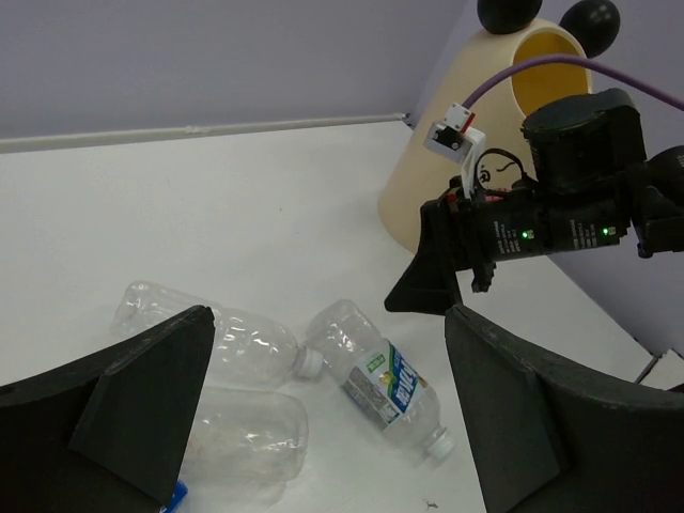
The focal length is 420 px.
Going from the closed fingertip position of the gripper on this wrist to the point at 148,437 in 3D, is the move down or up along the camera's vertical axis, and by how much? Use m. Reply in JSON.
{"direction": "down", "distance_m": 0.026}

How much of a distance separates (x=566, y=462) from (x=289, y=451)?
37.9 cm

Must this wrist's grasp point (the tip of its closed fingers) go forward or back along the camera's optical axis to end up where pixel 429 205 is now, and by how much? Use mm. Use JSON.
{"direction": "forward", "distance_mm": 189}

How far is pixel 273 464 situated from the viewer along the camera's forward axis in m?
0.397

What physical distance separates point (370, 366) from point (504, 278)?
15.06 inches

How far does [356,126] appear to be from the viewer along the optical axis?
2.919 feet

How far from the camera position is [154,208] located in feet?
1.809

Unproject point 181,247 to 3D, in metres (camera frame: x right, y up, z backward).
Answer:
(-0.207, 0.019, -0.526)

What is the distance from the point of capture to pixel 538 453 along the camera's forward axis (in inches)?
3.14

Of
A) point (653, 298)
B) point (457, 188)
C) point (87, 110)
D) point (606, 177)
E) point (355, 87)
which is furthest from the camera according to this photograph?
point (355, 87)

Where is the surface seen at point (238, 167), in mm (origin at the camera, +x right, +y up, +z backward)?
(-170, 153, -667)

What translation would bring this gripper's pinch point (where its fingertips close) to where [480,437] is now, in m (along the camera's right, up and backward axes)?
(0.043, -0.031, 0.036)

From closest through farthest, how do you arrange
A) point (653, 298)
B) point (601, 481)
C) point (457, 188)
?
point (601, 481)
point (457, 188)
point (653, 298)

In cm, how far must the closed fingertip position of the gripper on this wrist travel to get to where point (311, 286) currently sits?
41.1

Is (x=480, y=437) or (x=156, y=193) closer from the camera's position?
(x=480, y=437)

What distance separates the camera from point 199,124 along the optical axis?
0.722 m

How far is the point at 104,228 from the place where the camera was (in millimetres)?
505

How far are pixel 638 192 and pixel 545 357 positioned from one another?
0.897ft

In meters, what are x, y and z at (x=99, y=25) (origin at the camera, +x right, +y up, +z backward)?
(-0.313, 0.303, -0.527)

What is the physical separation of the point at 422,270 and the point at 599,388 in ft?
0.991

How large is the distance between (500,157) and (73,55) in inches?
22.45

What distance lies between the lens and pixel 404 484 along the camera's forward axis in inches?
16.91

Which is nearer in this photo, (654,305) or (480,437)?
(480,437)

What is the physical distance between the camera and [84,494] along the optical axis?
3.03 inches

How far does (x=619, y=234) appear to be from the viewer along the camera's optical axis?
320mm

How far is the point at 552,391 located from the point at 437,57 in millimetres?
1002

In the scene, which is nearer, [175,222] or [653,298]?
[175,222]
